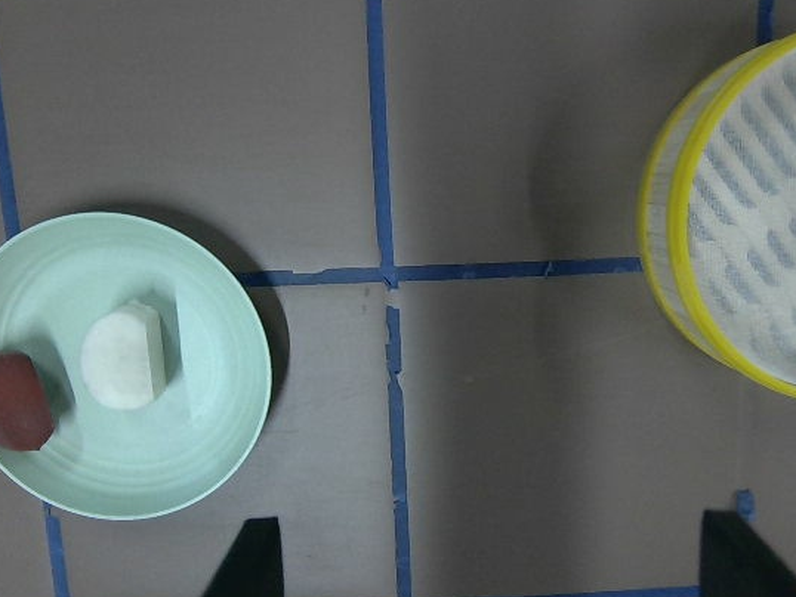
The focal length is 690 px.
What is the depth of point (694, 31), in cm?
43.5
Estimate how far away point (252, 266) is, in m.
0.45
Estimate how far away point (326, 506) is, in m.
0.48
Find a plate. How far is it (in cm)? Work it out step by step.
Pixel: (148, 461)
Opposite edges: (113, 213), (113, 517)
Apparent span = 517 - 213 = 304 px
True span ≈ 20.2 cm
Distance = focal length × true span / apparent span = 690 × 20.2 / 304 = 45.8 cm
